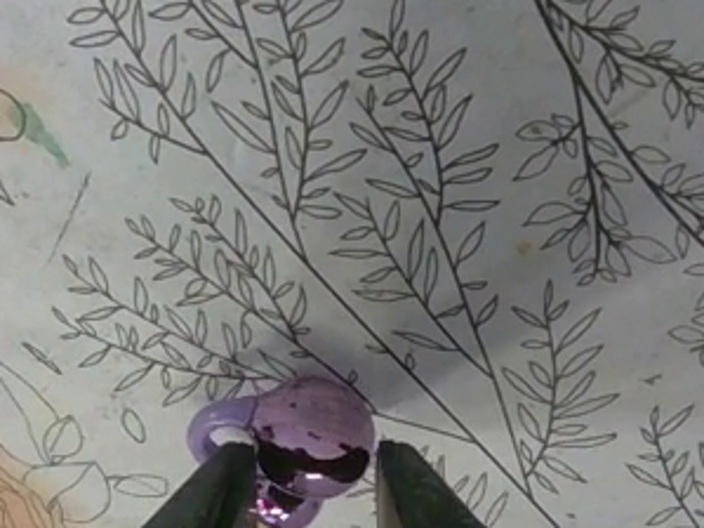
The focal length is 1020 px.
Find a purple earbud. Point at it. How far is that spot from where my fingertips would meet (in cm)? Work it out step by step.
Where the fingertips would meet: at (314, 462), depth ≈ 14.9 cm
Purple earbud: at (307, 420), depth ≈ 15.3 cm
Ahead = object depth − fingertip depth = 15.3 − 14.9 = 0.4 cm
Right of the fingertips ≈ -0.1 cm
Down from the fingertips ≈ -0.6 cm
Total distance = √(ahead² + right² + down²) = √(0.4² + (-0.1)² + (-0.6)²) = 0.7 cm
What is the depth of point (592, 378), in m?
0.15
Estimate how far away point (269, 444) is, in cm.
15.4
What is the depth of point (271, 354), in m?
0.15
